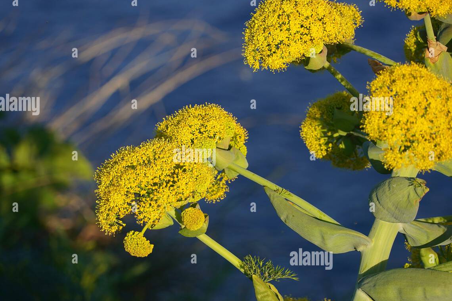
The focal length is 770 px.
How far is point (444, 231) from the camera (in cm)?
59.6
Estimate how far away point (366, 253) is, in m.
0.602
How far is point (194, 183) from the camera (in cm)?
59.4
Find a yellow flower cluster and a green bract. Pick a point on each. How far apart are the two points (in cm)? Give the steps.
Yellow flower cluster: at (147, 183), depth: about 59.0 cm
Green bract: at (318, 228), depth: about 59.1 cm
Offset across the image: about 13.5 cm
Depth offset = 59.1 - 59.0 = 0.1 cm
Straight-line distance = sqrt(offset across the image^2 + depth offset^2) = sqrt(13.5^2 + 0.1^2) = 13.5 cm
